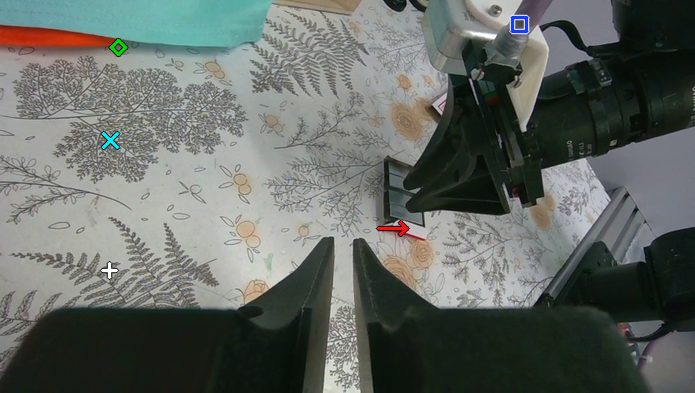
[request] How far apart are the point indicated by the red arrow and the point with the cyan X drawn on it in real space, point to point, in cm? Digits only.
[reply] 22
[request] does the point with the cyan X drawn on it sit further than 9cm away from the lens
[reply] yes
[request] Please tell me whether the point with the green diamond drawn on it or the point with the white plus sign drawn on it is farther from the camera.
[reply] point with the green diamond drawn on it
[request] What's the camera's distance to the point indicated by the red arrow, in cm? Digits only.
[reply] 30
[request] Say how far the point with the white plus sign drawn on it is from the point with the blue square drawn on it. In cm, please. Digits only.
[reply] 23
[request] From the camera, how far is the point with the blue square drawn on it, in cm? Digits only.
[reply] 14
